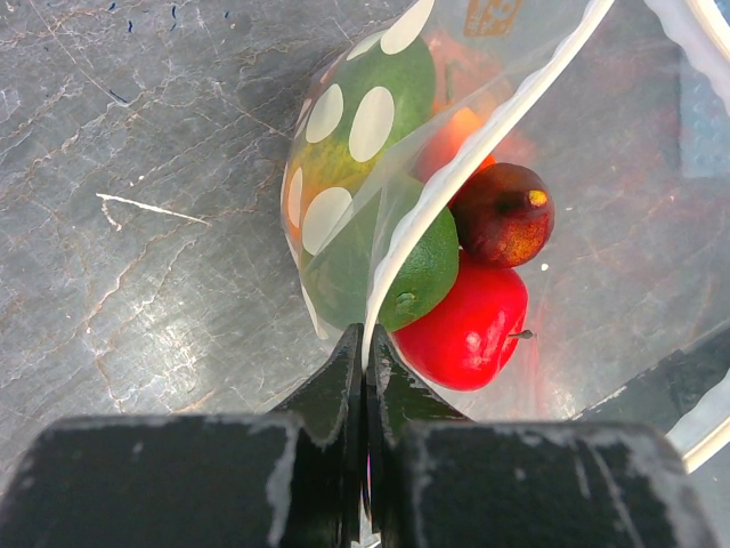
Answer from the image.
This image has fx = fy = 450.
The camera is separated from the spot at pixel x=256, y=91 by 29 centimetres.
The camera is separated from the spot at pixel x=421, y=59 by 16 centimetres.
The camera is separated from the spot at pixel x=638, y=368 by 44 centimetres.
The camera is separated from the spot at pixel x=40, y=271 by 27 centimetres.
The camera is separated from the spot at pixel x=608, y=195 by 40 centimetres.
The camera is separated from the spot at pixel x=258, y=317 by 31 centimetres.
